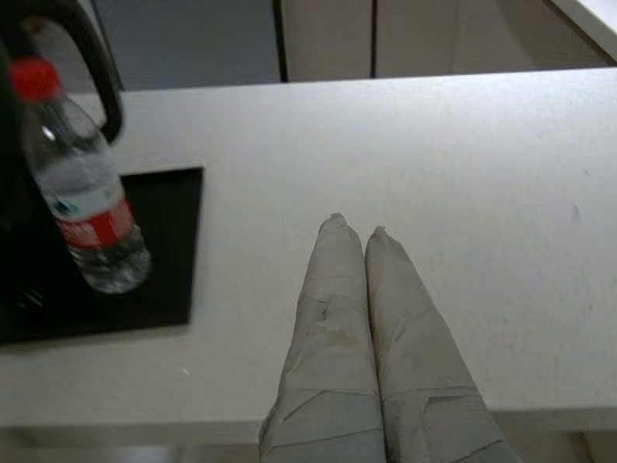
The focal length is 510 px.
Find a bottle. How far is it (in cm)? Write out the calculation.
Position in the image: (65, 147)
Endpoints: (26, 58), (126, 291)
Span in pixels = √((126 - 26)² + (291 - 58)²) = 254 px
True span ≈ 21.2 cm
Depth = focal length × true span / span in pixels = 510 × 21.2 / 254 = 42.6 cm
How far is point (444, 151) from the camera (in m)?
0.65
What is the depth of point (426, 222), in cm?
55.3
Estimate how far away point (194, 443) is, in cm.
40.9
